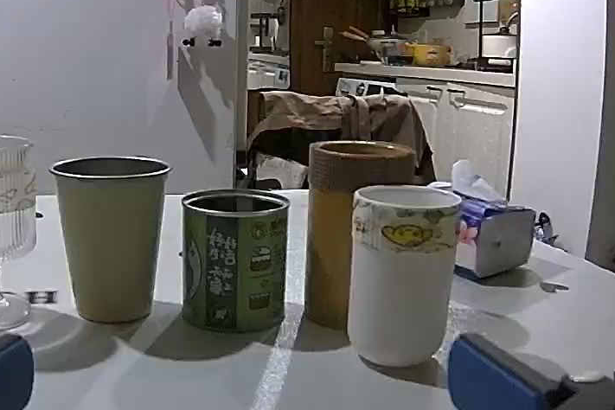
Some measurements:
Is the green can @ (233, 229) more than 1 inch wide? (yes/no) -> Yes.
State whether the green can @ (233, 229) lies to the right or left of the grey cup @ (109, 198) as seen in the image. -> Right.
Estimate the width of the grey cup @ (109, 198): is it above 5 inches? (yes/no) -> No.
